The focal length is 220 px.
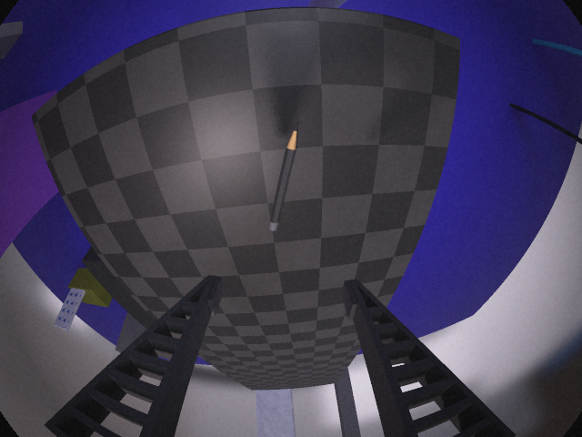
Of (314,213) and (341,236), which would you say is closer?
(314,213)

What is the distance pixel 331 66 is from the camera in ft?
0.491

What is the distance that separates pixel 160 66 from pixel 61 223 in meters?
2.423

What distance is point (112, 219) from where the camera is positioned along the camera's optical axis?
223 mm

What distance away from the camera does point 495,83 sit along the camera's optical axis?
32.92 inches

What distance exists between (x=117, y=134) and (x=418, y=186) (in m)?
0.342

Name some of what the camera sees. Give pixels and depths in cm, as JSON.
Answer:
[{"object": "pencil", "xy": [283, 180], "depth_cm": 20.5}]

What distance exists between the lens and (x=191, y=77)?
14.4cm

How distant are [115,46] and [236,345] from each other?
1.510 meters

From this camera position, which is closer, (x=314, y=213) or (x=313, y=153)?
(x=313, y=153)

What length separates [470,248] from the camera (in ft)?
6.252

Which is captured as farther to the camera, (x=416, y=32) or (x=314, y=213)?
(x=314, y=213)

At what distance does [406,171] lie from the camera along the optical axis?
0.216 m

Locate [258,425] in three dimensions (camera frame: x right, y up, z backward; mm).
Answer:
(-303, -1944, -1364)

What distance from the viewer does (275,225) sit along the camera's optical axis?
237 millimetres

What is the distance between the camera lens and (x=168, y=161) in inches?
7.43

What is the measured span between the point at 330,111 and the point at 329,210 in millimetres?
109

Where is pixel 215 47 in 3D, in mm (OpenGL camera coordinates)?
(-61, 139, -131)
